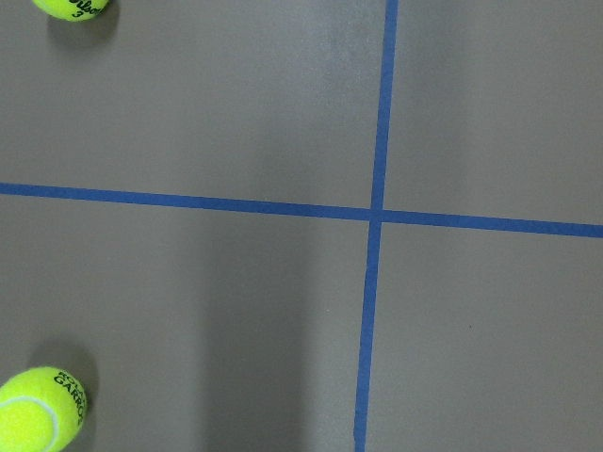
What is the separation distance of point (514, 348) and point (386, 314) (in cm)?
10.5

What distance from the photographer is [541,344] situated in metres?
0.346

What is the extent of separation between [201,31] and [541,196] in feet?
1.052

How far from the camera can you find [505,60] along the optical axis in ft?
1.175

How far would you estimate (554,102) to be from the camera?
35.3 centimetres

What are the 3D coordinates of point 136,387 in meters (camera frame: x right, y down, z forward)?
(-0.142, 0.140, 0.373)

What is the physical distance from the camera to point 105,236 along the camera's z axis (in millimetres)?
383

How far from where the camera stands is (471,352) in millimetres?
350

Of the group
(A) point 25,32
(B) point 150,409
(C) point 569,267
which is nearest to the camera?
(C) point 569,267

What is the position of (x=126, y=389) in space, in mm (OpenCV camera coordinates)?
(-151, 142, 374)

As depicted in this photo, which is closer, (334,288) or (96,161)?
(334,288)

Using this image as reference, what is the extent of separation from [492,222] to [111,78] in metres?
0.352

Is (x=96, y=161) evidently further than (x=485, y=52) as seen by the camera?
Yes

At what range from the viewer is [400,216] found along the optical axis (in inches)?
14.19

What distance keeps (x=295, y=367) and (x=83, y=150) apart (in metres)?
0.267

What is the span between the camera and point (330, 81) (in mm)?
371

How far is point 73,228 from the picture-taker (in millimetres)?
386

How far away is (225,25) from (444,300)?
0.987 ft

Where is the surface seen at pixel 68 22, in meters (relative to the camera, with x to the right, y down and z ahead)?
(-0.213, -0.185, 0.395)

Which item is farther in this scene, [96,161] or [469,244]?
[96,161]

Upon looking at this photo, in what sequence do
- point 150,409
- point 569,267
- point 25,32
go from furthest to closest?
1. point 25,32
2. point 150,409
3. point 569,267

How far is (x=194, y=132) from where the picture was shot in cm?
38.0

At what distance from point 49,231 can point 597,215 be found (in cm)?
46.4
